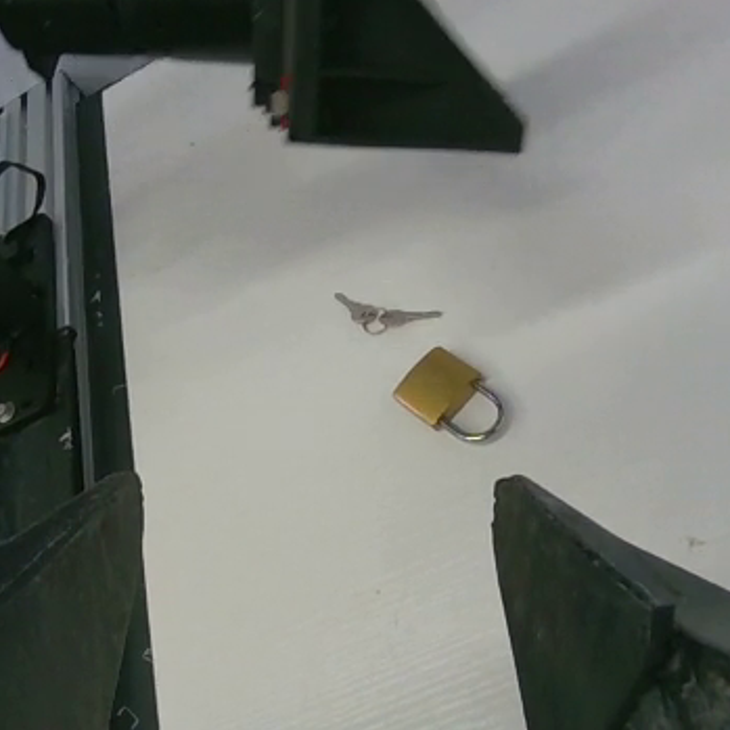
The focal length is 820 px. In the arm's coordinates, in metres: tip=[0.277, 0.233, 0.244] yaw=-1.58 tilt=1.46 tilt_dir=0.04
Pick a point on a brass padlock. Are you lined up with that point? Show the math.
Brass padlock: pixel (442, 381)
Spot straight below the gripper: (558, 728)
Offset right in the image ≈ -0.032 m
Offset up in the image ≈ 0.168 m
Image right, in the arm's axes = (cos(yaw), sin(yaw)) = (cos(-1.58), sin(-1.58)) = (-0.009, -1.000)
Image up, in the arm's axes = (-sin(yaw), cos(yaw)) = (1.000, -0.009)
Move = offset right × image right + offset up × image up = -0.032 × (-0.009, -1.000) + 0.168 × (1.000, -0.009) = (0.168, 0.030) m
Target = tip + move = (0.277, 0.233) + (0.168, 0.030) = (0.445, 0.263) m
Length of the move = √(0.168² + 0.030²) = 0.171 m
Lined up (within 0.02 m)? 0.171 ≥ 0.02, so no
